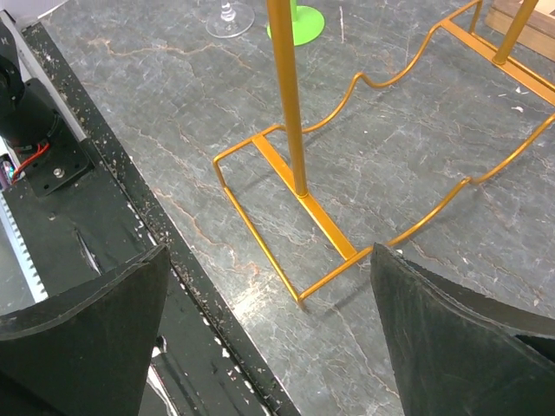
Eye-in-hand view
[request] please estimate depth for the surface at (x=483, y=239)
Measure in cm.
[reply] About 33.0 cm.
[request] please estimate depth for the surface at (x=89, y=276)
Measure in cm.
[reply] About 36.5 cm.
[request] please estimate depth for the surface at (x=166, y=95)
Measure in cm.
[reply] About 46.7 cm.
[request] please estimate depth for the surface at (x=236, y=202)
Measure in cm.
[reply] About 38.0 cm.
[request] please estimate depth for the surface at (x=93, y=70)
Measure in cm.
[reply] About 51.1 cm.
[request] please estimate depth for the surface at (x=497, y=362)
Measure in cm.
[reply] About 6.6 cm.
